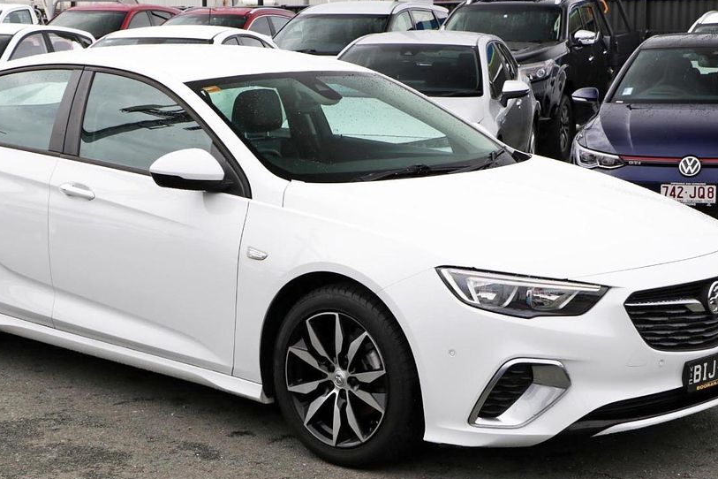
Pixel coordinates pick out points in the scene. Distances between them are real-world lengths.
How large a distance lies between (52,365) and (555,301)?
2817 mm

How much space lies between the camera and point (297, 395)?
487cm

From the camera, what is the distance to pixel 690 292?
4633 mm

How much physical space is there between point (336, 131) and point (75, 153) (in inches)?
44.6

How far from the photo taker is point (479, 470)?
4790 mm

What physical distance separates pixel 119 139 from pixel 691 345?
248 centimetres

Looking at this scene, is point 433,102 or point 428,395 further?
point 433,102

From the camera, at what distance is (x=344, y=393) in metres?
4.72

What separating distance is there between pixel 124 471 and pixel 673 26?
82.6ft

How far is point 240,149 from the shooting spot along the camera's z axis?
5.10 m

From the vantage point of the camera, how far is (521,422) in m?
4.44

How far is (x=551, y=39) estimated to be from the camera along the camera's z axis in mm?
16319

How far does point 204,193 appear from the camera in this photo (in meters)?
5.07

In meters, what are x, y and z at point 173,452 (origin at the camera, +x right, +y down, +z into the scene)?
(-0.71, 0.82, 4.96)

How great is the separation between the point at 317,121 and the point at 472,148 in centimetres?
75

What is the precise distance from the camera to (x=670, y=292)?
4.57m

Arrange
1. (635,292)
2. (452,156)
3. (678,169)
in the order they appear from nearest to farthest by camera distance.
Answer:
1. (635,292)
2. (452,156)
3. (678,169)

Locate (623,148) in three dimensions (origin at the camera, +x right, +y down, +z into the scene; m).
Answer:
(1.83, -0.63, 9.13)

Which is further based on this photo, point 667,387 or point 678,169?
point 678,169

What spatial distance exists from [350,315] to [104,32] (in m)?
16.3

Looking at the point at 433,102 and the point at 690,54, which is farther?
the point at 690,54

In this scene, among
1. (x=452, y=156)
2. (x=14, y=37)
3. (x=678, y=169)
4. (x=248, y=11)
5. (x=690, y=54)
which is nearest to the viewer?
(x=452, y=156)

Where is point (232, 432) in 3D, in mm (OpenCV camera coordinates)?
(-509, 779, 5205)
